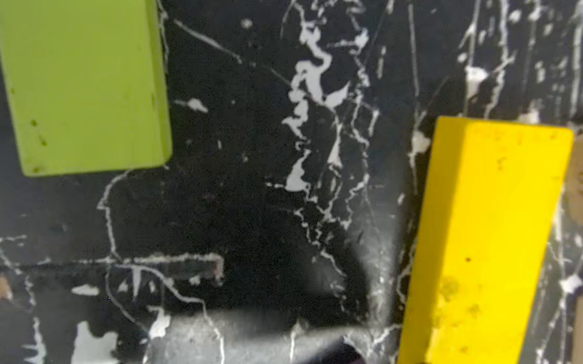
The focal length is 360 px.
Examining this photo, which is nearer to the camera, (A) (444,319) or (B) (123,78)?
(B) (123,78)

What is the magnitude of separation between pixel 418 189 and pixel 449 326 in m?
0.035

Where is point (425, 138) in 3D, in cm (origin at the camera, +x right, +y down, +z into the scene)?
(3.7, -1.1, 10.2)

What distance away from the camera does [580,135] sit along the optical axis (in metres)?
0.105

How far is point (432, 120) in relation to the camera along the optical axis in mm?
101

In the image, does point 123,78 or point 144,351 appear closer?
point 123,78

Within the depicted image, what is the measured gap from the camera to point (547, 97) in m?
0.104

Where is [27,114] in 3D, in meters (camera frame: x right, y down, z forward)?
(-0.055, -0.013, 0.072)

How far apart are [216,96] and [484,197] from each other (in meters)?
0.072

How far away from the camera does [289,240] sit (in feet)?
0.337

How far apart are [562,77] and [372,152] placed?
0.188 ft

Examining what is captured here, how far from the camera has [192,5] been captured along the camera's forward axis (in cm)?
8.6

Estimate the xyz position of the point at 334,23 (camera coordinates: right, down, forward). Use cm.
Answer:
(1.1, -3.8, 9.1)

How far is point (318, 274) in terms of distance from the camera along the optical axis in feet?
0.350

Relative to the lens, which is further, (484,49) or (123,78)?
(484,49)

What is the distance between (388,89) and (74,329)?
0.108 m

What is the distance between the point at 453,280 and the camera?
0.094m

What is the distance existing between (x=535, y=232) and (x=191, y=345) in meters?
0.099

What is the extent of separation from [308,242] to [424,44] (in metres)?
0.060

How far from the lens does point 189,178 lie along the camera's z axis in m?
0.094

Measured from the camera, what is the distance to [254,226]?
0.329 feet
